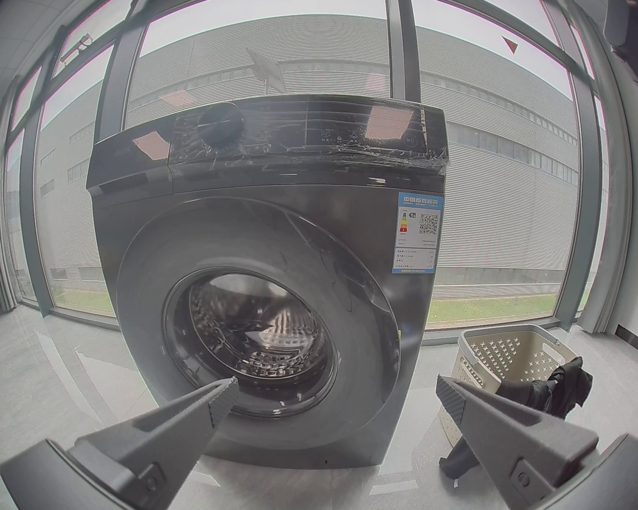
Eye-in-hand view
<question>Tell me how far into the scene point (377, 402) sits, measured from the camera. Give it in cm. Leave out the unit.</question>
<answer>27.1</answer>
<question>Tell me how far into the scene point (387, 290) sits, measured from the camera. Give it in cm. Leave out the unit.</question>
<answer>28.0</answer>
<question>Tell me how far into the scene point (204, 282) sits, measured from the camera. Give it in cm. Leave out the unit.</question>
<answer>30.5</answer>
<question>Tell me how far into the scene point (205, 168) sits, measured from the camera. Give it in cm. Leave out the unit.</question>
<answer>24.3</answer>
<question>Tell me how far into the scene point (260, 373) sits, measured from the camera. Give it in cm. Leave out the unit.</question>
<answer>40.0</answer>
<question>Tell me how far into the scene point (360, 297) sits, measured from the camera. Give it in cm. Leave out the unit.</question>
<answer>23.8</answer>
